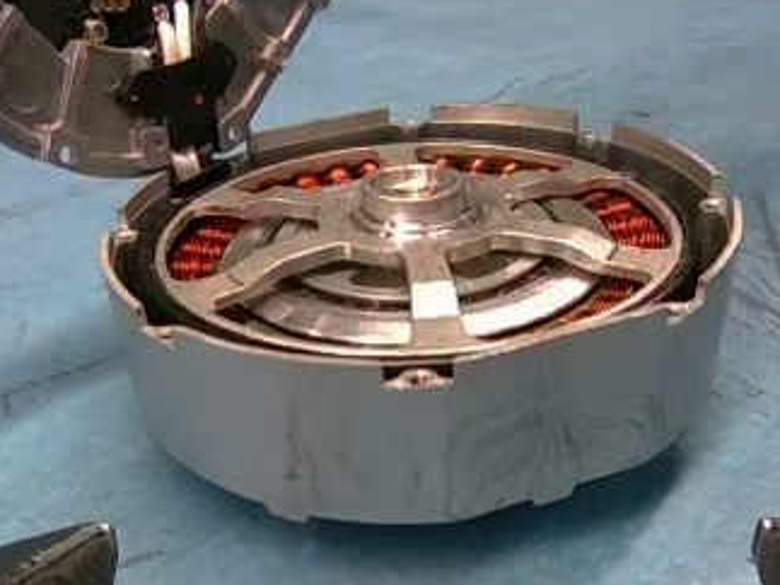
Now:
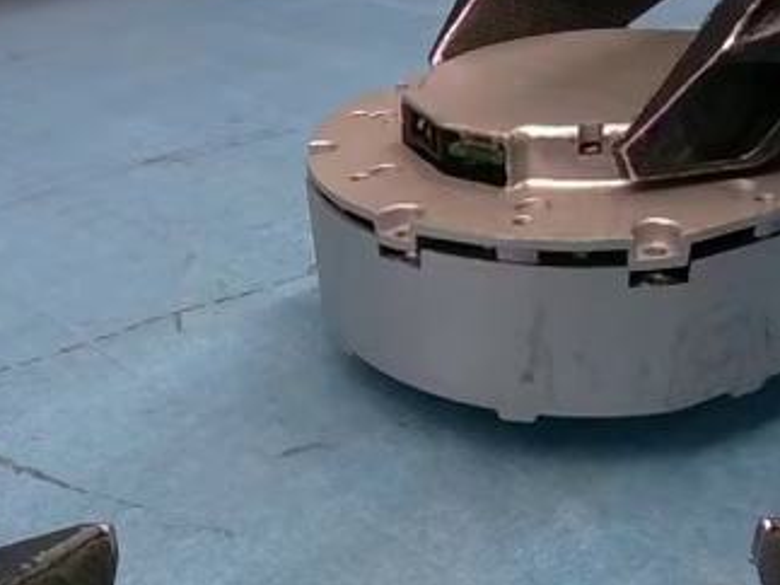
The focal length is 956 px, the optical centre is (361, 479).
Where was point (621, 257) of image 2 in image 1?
moved
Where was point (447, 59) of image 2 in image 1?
moved
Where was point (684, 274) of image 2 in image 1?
moved
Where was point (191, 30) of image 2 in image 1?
hidden
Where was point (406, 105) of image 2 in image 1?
moved
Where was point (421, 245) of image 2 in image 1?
moved
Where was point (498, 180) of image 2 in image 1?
moved
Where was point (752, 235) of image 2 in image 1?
moved
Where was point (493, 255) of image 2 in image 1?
moved
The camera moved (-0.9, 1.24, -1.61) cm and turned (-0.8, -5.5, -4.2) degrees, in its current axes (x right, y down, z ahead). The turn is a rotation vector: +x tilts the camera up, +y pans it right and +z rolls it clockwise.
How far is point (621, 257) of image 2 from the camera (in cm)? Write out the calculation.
Match in image 1: it moved, so can't triangulate
Depth by eye ~ 12.3 cm
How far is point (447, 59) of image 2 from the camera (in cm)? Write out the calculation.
Match in image 1: it moved, so can't triangulate
Depth by eye ~ 16.8 cm
